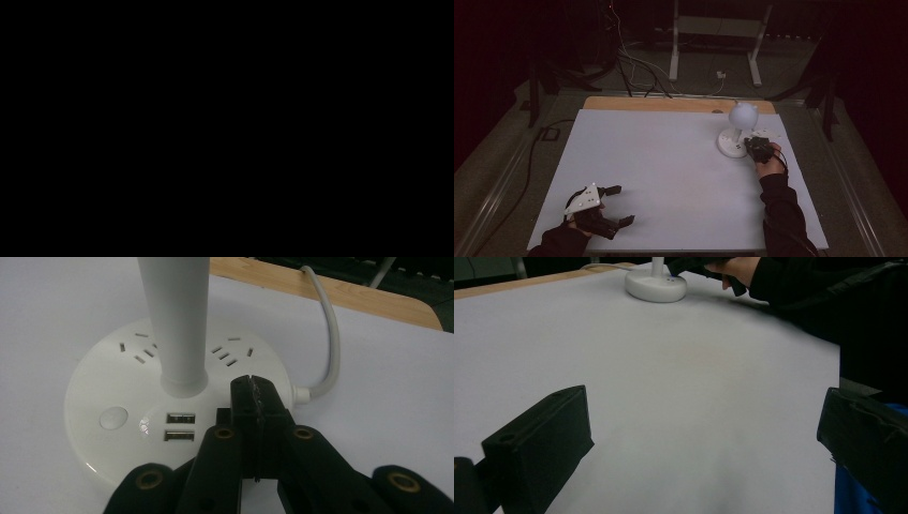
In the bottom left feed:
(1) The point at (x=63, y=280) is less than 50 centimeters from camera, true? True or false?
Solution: true
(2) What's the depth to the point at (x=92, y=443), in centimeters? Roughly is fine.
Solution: 10 centimeters
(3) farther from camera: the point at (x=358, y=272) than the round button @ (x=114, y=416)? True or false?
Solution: true
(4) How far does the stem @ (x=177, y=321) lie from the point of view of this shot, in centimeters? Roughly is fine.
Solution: 8 centimeters
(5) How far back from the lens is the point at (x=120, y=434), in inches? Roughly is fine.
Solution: 4 inches
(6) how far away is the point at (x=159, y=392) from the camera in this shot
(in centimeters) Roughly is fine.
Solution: 12 centimeters
